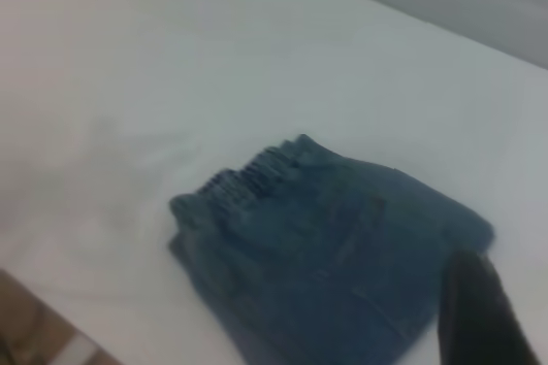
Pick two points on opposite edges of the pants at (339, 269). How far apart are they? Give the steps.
Real size ≈ 26.1 cm
Edge pixels: (216, 174), (423, 333)
Size in the image = sqrt((423 - 216)^2 + (333 - 174)^2) = 261 px
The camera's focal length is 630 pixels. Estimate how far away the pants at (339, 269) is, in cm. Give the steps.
Distance = focal length * real size / size in the image = 630 * 26.1 / 261 = 63.0 cm
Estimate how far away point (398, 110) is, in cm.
75.3
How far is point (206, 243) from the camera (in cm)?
59.3
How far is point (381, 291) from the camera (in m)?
0.593
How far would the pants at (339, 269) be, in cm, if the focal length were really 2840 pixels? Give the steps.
Distance = focal length * real size / size in the image = 2840 * 26.1 / 261 = 284.0 cm
